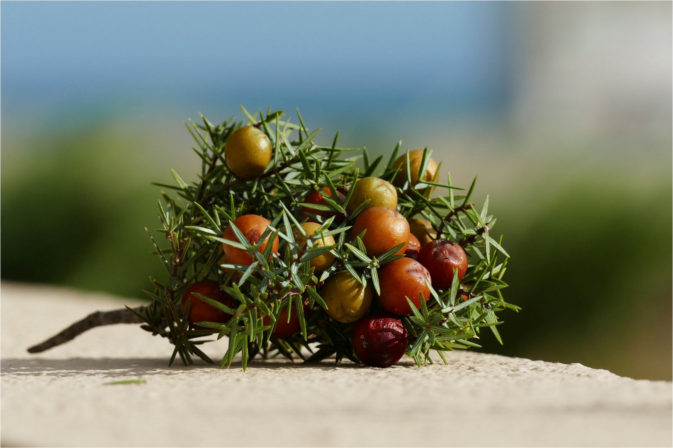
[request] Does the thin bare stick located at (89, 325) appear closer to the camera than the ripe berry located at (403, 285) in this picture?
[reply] no
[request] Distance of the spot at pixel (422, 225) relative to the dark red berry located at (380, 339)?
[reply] 36 mm
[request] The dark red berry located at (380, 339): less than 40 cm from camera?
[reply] yes
